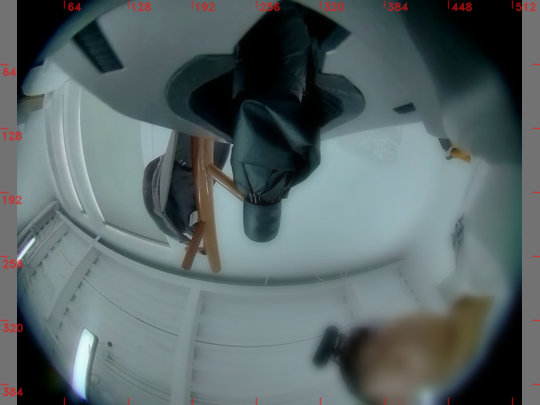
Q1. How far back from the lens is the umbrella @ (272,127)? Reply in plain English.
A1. The estimated depth of the umbrella @ (272,127) from the camera is 0.078m.

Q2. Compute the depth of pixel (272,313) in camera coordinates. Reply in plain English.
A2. The range from the camera to pixel (272,313) is 1.027m.

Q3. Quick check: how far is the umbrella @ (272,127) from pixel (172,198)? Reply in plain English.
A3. Between the umbrella @ (272,127) and pixel (172,198), the distance is 0.220m.

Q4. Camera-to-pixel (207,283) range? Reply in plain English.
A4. The estimated depth of pixel (207,283) from the camera is 1.013m.

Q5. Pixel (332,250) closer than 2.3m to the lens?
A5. yes

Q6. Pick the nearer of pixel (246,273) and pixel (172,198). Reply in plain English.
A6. In the depth comparison of pixel (246,273) and pixel (172,198), the closer one is pixel (172,198).

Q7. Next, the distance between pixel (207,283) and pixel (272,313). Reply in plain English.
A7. The distance from pixel (207,283) to pixel (272,313) is 0.770m.

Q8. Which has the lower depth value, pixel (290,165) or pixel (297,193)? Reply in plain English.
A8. Comparing how far pixel (290,165) and pixel (297,193) are from the camera, the nearer is pixel (290,165).

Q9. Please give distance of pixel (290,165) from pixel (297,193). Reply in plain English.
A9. The segment joining pixel (290,165) and pixel (297,193) has a length of 0.620m.

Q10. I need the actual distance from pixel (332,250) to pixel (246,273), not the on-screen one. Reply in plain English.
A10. The estimated distance from pixel (246,273) to pixel (332,250) is 0.902m.

